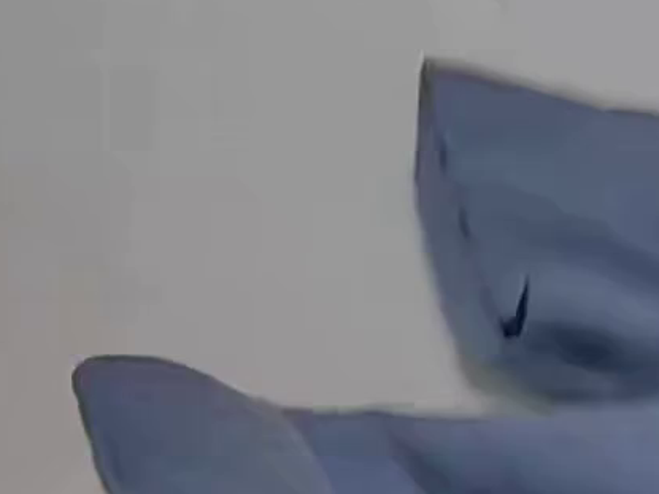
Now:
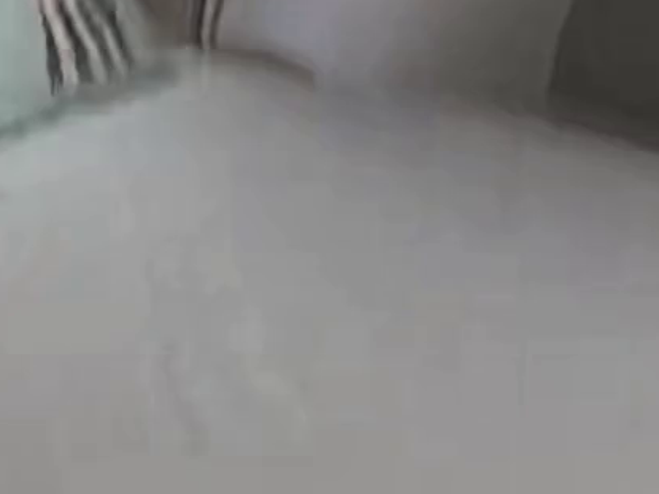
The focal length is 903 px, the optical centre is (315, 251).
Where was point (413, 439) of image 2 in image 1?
out of view
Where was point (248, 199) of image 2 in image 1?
out of view
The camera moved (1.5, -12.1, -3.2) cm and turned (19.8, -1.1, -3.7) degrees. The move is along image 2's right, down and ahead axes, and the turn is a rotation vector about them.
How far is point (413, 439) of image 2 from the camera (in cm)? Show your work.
Same point in image 1: out of view, so can't triangulate
Depth ≈ 54.4 cm
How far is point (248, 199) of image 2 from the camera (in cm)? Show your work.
Same point in image 1: out of view, so can't triangulate
Depth ≈ 86.2 cm
